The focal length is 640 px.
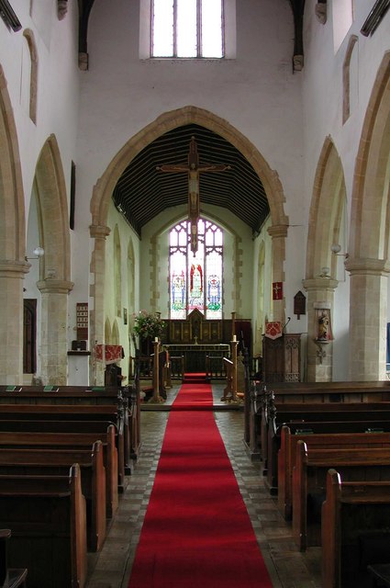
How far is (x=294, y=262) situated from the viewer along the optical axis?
42.8 ft

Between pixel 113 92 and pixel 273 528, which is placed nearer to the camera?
pixel 273 528

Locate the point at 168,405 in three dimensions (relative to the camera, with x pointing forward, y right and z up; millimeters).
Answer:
(12203, -505, -2114)

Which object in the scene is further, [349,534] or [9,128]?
[9,128]

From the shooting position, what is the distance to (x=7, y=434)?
15.4ft

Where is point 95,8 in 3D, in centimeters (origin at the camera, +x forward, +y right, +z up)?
(1325, -204, 587)

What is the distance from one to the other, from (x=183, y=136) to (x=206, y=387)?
633 cm

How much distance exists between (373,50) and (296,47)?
5.01m

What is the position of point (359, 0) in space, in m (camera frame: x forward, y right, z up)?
(9.13, 2.33, 4.16)

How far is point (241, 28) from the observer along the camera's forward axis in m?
13.4

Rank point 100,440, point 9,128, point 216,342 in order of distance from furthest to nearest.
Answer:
1. point 216,342
2. point 9,128
3. point 100,440

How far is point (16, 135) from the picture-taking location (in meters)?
8.98

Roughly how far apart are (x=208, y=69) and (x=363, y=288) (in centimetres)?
658

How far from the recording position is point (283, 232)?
1310 centimetres

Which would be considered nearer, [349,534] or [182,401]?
[349,534]

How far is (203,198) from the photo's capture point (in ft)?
70.8

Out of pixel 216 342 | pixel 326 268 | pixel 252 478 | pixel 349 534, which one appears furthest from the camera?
pixel 216 342

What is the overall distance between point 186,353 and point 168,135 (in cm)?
806

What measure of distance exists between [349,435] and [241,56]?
34.7ft

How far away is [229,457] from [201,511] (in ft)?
7.50

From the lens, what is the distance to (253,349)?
71.1 feet

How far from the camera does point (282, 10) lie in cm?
1338

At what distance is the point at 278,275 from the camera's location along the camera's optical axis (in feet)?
42.8
